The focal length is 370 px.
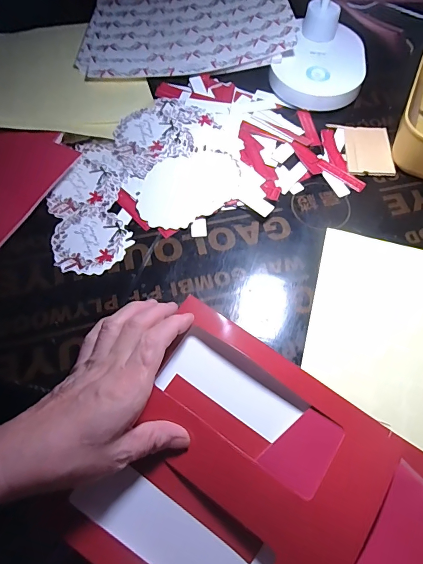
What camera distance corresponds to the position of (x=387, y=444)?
263 millimetres

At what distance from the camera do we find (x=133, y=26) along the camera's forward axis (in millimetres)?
527

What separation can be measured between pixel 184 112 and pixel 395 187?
258 mm

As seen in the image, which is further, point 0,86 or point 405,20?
point 405,20

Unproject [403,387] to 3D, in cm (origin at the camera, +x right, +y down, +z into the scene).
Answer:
(16.4, 9.0, 30.2)

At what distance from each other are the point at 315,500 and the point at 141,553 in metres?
0.132

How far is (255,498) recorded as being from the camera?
0.261m

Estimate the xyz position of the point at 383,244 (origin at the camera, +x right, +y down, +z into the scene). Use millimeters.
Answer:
(176, -38, 365)

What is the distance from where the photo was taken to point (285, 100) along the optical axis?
1.497 ft

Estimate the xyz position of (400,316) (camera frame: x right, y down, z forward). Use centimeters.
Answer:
(17.6, 3.3, 33.2)

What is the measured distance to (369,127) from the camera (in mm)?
437

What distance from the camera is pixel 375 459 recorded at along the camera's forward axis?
258 millimetres

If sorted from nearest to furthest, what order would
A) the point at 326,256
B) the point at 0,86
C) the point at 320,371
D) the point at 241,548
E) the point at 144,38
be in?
the point at 241,548
the point at 320,371
the point at 326,256
the point at 0,86
the point at 144,38

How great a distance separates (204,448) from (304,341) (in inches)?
4.82

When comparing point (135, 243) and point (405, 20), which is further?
point (405, 20)

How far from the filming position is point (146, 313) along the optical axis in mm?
303

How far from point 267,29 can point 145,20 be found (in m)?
0.178

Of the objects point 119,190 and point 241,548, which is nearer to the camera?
point 241,548

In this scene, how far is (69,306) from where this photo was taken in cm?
33.9

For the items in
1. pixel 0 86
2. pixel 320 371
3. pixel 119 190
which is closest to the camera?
pixel 320 371

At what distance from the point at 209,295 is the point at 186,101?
10.29 inches

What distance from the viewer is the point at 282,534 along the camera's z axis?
0.248m

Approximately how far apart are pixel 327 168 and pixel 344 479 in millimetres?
309
